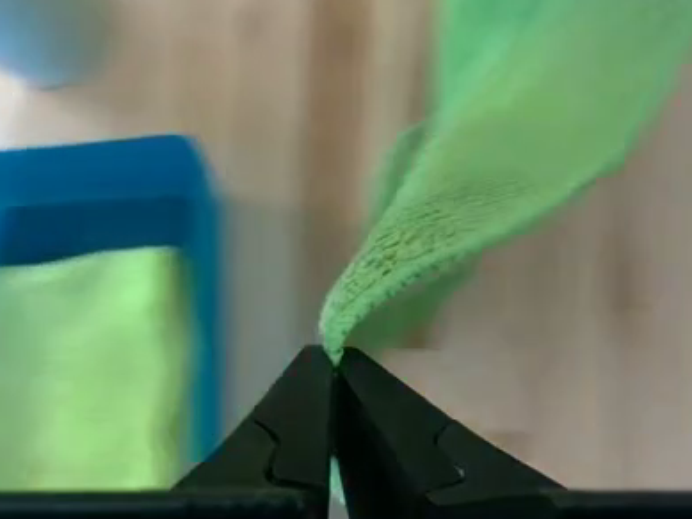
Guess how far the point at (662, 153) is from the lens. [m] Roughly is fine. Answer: 0.34
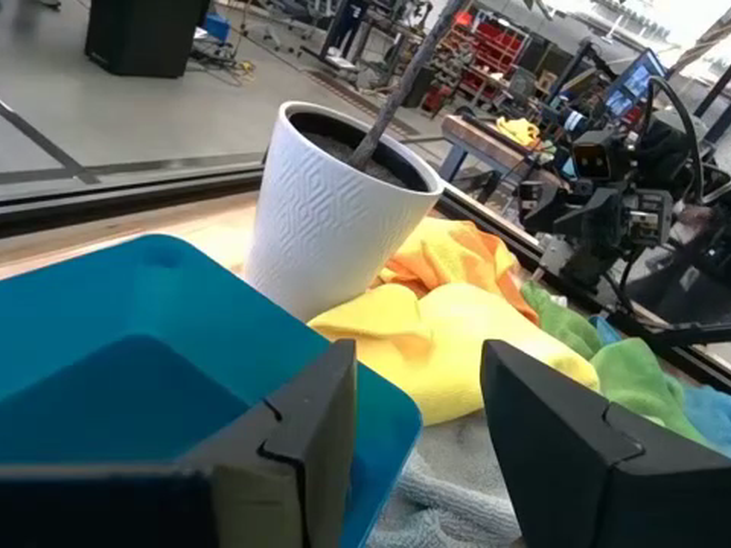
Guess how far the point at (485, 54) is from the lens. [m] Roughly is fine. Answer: 4.55
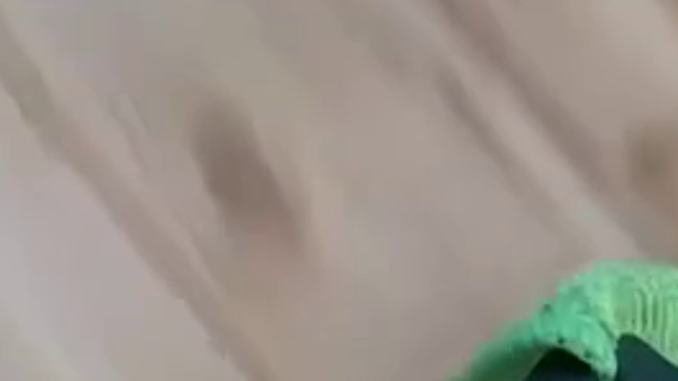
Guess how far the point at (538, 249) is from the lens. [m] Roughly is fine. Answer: 0.20
